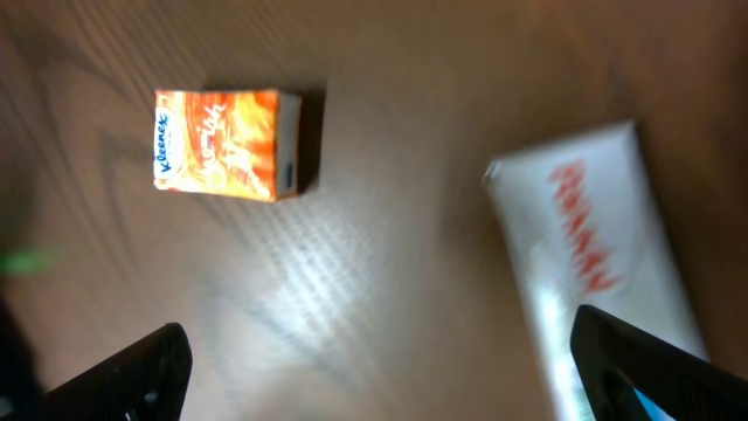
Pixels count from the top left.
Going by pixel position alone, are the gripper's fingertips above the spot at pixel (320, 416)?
yes
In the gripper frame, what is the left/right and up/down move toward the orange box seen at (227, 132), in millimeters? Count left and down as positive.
68, -30
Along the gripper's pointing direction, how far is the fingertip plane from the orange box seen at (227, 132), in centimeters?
10.5
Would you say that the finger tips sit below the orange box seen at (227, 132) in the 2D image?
yes
